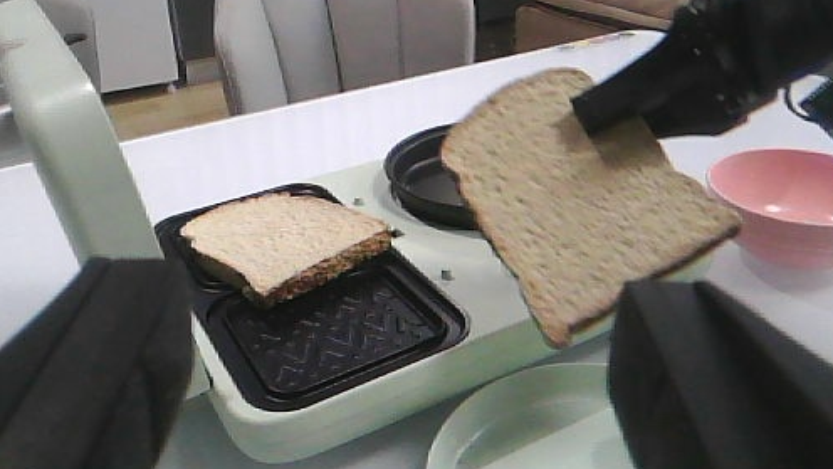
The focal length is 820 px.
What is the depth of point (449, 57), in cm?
150.1
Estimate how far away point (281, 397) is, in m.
0.43
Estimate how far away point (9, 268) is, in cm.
68.3
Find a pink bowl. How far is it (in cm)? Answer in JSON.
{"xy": [795, 199], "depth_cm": 67.1}
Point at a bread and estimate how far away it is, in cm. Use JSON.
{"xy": [586, 216], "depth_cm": 40.1}
